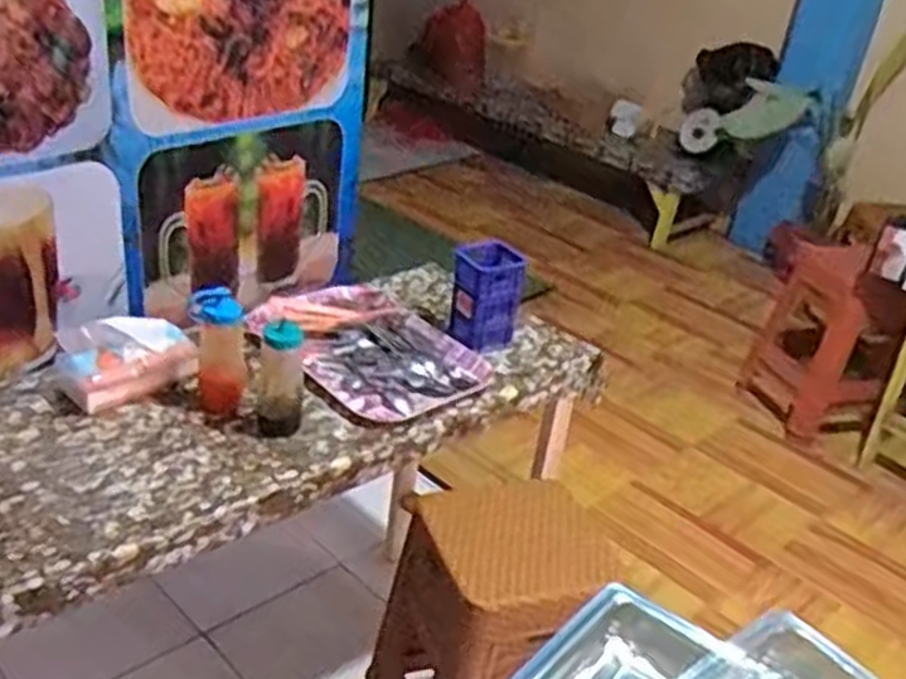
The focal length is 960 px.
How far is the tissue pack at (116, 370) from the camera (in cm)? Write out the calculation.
Endpoints: (57, 387), (192, 340)
True size: about 22.5 cm
Apparent size = sqrt((192 - 57)^2 + (387 - 340)^2) = 143 px
Distance = focal length * true size / apparent size = 960 * 22.5 / 143 = 151.0 cm
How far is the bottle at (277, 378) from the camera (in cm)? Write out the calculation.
Endpoints: (284, 319), (277, 437)
True size: about 17.6 cm
Apparent size = sqrt((284 - 277)^2 + (437 - 319)^2) = 118 px
Distance = focal length * true size / apparent size = 960 * 17.6 / 118 = 143.2 cm
